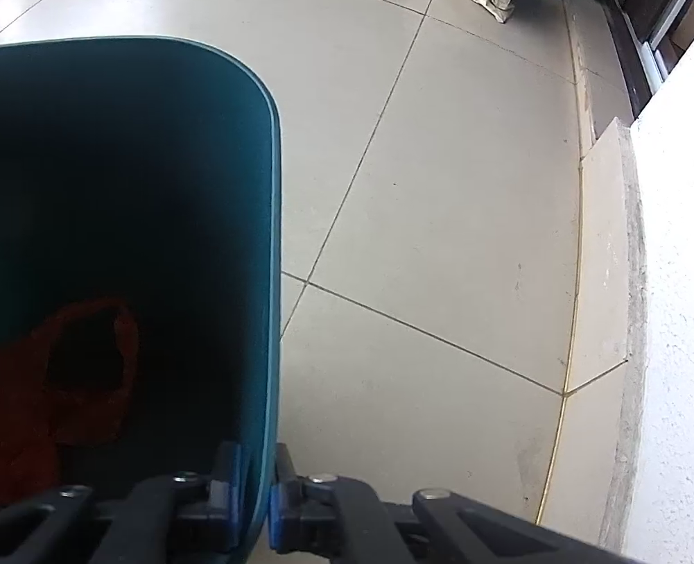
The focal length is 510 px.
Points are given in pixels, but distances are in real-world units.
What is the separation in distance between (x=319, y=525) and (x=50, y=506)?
47 mm

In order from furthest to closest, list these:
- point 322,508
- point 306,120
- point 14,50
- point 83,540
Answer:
point 306,120
point 14,50
point 322,508
point 83,540

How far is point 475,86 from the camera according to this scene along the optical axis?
2.117ft

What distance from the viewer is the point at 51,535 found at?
6.0cm

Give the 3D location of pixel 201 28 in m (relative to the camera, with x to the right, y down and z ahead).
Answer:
(-0.173, -0.329, 0.598)

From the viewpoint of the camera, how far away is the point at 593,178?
22.24 inches

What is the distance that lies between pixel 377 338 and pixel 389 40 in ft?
1.442

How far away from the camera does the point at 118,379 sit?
304 millimetres

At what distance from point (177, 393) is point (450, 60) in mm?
576

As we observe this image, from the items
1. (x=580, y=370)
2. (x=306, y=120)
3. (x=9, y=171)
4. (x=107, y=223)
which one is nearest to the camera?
(x=9, y=171)

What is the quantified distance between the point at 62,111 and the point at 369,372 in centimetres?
29.9

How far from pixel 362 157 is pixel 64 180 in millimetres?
359

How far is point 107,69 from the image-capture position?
0.168 m

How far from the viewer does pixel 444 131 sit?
580 millimetres

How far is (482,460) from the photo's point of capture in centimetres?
39.3

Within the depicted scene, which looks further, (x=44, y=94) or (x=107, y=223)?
(x=107, y=223)

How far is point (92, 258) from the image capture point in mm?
261

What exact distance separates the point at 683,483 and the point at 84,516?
33.3cm

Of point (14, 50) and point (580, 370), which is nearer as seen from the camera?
point (14, 50)

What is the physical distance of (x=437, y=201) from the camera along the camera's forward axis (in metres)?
0.520

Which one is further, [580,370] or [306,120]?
[306,120]

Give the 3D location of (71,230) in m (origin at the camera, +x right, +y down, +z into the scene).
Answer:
(-0.138, -0.028, 0.240)

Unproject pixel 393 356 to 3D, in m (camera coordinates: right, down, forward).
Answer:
(0.038, 0.059, 0.421)
